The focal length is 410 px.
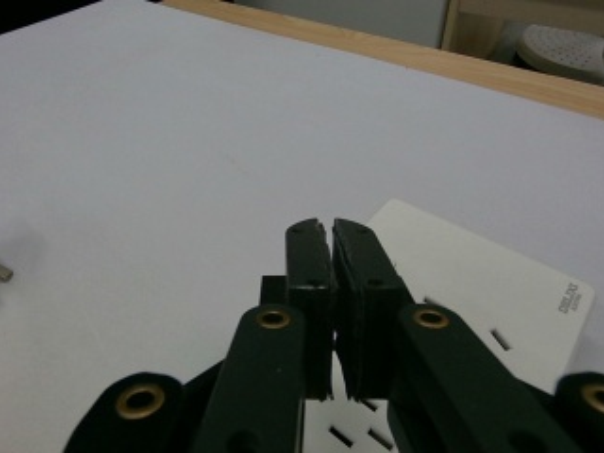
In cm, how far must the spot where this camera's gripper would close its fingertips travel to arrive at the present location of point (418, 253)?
6.5

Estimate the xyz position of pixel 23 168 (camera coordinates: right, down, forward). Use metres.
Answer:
(-0.178, -0.037, 0.256)

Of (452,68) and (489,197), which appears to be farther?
(452,68)

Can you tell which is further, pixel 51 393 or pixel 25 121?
pixel 25 121

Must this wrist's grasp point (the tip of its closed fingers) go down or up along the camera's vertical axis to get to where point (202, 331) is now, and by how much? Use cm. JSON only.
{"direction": "down", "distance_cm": 3.7}

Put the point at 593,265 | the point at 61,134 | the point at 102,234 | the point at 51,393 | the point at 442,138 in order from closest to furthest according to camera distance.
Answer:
the point at 51,393
the point at 593,265
the point at 102,234
the point at 442,138
the point at 61,134

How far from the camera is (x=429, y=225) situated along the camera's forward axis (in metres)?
0.175

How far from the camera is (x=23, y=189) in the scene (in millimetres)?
240

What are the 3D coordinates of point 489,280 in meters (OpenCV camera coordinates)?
(0.069, 0.020, 0.153)

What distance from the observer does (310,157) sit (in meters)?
0.252

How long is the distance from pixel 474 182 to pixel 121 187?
0.663 feet

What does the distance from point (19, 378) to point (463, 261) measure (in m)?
0.178

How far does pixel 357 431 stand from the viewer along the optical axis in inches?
4.60

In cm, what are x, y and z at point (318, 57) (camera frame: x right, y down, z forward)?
(1.4, -14.7, 35.7)

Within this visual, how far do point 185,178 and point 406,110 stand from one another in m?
0.158

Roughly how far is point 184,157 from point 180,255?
8.4cm

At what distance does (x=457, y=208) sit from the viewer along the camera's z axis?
0.710 ft

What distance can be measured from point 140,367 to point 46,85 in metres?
0.297

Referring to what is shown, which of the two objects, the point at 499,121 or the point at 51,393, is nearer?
the point at 51,393

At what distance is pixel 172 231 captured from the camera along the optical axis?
8.30 inches

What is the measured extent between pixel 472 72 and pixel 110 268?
331 millimetres

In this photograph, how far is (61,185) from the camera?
9.52 inches

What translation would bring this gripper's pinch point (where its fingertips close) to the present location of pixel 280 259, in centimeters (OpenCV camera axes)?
(-1.6, 0.9, 8.2)

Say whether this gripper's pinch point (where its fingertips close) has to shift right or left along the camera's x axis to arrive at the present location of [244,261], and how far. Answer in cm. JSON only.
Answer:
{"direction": "left", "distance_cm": 3.3}

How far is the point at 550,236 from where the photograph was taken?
0.200 meters

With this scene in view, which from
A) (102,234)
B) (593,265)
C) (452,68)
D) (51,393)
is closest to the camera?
(51,393)

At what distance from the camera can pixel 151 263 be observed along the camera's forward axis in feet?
0.643
